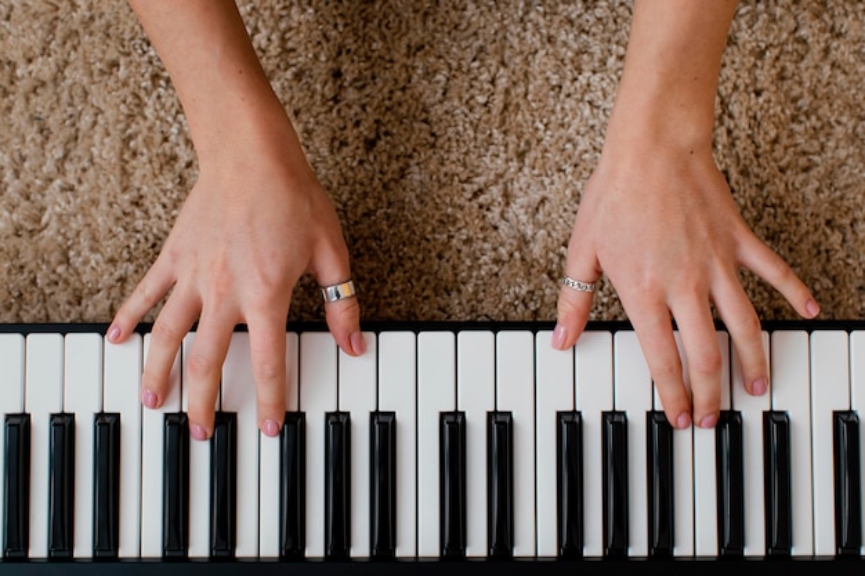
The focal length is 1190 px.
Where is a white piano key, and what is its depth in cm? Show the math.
Position in the image: (800, 424)
Edges: (786, 330), (806, 554)
Size in the image = sqrt((806 - 786)^2 + (554 - 330)^2) = 225 px
Actual size ≈ 13.5 cm
Distance = focal length * actual size / size in the image = 1190 * 13.5 / 225 = 71.4 cm
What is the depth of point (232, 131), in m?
0.716
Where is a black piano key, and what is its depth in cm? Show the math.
Position in the image: (383, 485)
Edges: (383, 412), (383, 557)
Size in the image = 557 - 412 = 145 px
Actual size ≈ 8.6 cm
Distance = focal length * actual size / size in the image = 1190 * 8.6 / 145 = 70.6 cm
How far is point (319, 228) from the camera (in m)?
0.722
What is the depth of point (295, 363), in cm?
71.5
